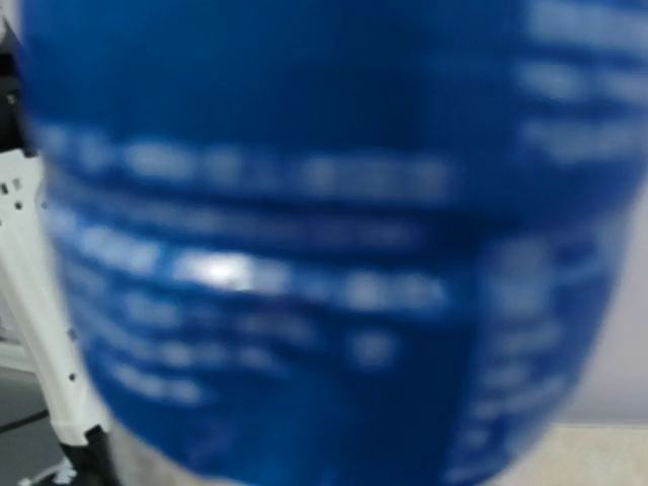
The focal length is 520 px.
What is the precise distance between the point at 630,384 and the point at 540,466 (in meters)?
0.201

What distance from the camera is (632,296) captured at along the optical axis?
0.545m

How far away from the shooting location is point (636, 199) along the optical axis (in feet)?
1.593

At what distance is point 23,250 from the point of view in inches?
11.98

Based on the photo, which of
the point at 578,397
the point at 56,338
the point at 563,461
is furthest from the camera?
the point at 578,397

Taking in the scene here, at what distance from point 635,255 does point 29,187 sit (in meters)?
0.584

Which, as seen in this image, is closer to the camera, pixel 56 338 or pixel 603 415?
pixel 56 338

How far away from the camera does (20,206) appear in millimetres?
310

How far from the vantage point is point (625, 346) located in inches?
22.86

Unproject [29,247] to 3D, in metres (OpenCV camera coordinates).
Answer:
(-0.187, 0.003, 0.308)

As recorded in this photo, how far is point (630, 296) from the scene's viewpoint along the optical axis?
545mm

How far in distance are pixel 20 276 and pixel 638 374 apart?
69.6cm

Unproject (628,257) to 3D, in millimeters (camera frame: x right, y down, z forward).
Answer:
(343, 16, 522)

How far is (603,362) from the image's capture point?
1.946 feet

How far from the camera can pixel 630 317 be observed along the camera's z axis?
55.9 centimetres

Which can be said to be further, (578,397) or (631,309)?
(578,397)

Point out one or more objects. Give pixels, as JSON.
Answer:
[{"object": "blurred blue label", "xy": [304, 233]}]

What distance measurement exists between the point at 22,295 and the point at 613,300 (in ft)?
1.915
